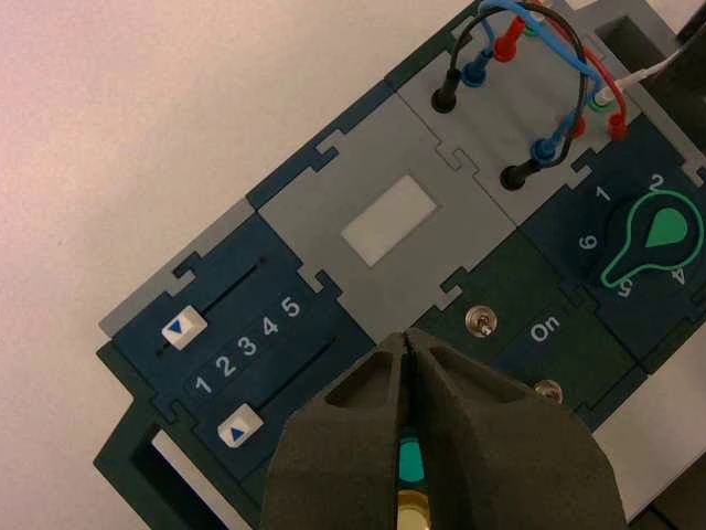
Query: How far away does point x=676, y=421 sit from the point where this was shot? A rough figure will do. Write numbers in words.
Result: Three hundred twenty-eight millimetres
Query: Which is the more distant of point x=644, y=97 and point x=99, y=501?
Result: Point x=99, y=501
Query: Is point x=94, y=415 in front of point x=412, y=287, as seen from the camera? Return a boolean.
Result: False
